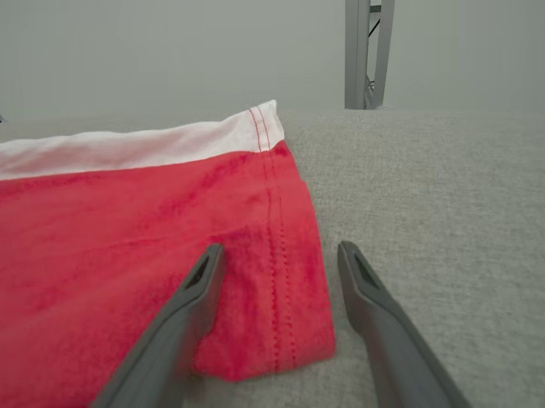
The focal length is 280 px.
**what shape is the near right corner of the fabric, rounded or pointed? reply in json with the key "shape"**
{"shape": "rounded"}

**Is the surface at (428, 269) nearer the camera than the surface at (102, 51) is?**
yep

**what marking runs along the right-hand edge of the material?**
there are two roughly parallel lines of stitching running along it.

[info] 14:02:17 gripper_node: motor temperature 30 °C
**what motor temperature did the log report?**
30 °c

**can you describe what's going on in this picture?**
a piece of red fabric with a white band along its far edge is lying on a grey surface. two dark gripper fingers reach in from the bottom, one over the fabric and one just to the right of it. behind the surface there's a plain pale backdrop with a metal frame piece near the top.

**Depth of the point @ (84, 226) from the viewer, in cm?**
13.3 cm

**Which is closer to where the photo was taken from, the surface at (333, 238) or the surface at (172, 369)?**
the surface at (172, 369)

